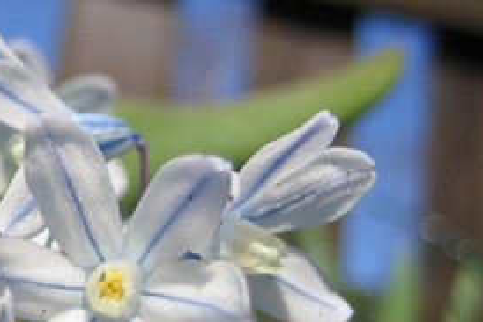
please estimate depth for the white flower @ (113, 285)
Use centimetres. 15.2 centimetres.
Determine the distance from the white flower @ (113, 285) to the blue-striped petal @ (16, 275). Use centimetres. 1.2 centimetres.
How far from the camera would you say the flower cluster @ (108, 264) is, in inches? 6.0 inches.
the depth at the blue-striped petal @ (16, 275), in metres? 0.146 metres.
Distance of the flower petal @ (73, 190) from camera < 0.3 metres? Yes.
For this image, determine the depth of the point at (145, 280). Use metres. 0.153 metres.
